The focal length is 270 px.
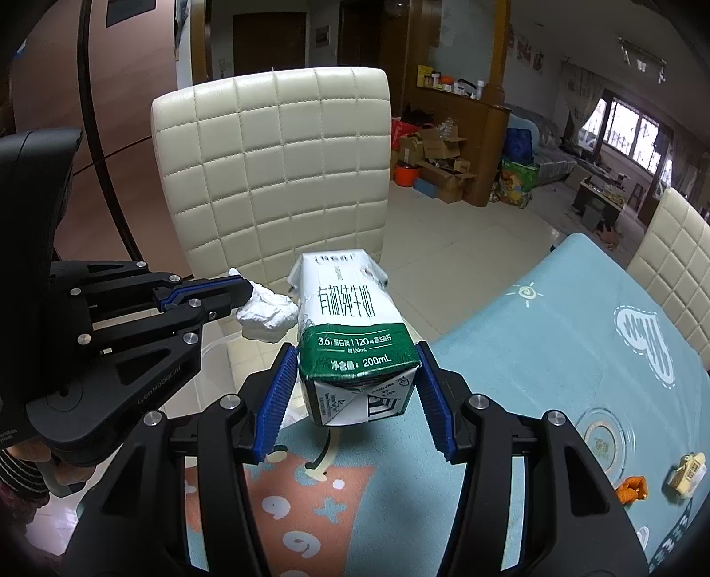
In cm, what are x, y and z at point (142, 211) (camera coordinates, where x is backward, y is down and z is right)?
(-93.4, -33.4, -96.3)

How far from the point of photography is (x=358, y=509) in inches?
4.91

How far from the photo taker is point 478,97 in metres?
1.59

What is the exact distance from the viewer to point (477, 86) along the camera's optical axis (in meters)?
1.55

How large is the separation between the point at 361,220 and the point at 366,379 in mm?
451

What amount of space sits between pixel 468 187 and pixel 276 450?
90.20 inches

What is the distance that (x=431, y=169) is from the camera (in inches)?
78.20

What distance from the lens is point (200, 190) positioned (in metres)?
0.34

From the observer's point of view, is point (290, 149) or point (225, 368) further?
point (225, 368)

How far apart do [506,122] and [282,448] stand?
7.486 ft

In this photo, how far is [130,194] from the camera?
85.1 cm

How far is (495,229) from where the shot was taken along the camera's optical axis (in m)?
1.82

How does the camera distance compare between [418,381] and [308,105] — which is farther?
[308,105]

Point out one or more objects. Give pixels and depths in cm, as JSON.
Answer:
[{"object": "teal bench", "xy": [554, 320], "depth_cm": 23.6}, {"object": "crumpled white tissue", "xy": [266, 317], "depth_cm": 17.1}, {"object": "cream chair", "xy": [274, 168], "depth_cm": 38.8}, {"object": "milk carton", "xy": [355, 341], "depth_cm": 11.1}]

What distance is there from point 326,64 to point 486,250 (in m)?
3.08

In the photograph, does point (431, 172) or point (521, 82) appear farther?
point (521, 82)

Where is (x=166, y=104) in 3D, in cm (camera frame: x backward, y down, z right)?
(-24.7, -24.8, -25.8)

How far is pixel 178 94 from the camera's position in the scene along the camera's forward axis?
253 mm
